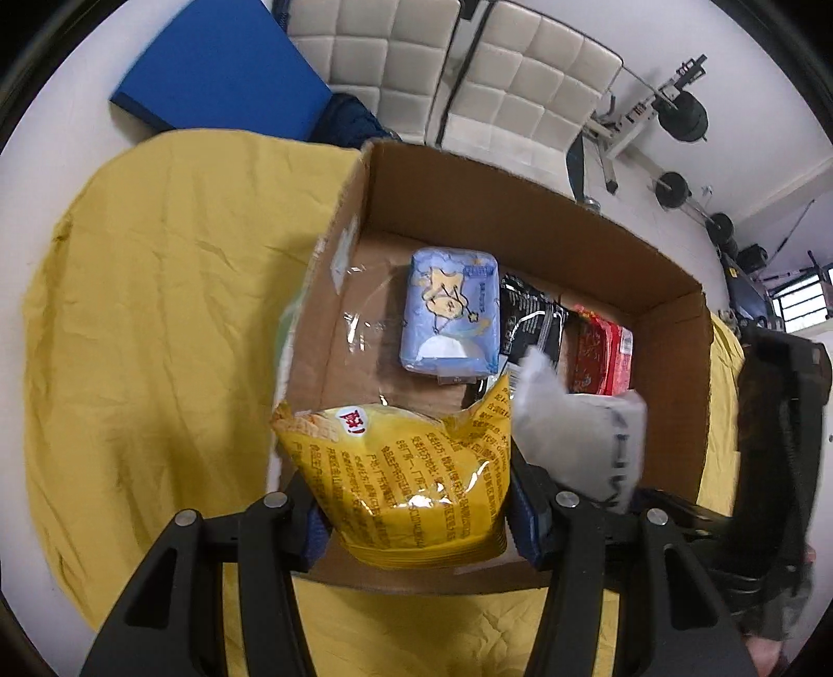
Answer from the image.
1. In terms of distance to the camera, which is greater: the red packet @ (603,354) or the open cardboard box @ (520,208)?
The red packet is the farther one.
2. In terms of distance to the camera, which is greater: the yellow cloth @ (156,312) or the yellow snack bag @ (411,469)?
The yellow cloth is the farther one.
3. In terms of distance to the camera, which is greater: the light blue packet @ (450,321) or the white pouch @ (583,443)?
The light blue packet is the farther one.
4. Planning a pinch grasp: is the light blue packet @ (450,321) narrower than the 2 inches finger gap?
No
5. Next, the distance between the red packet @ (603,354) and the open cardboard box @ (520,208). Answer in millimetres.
It comes to 154 millimetres.
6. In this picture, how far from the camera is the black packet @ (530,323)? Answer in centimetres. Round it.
Roughly 26 centimetres.
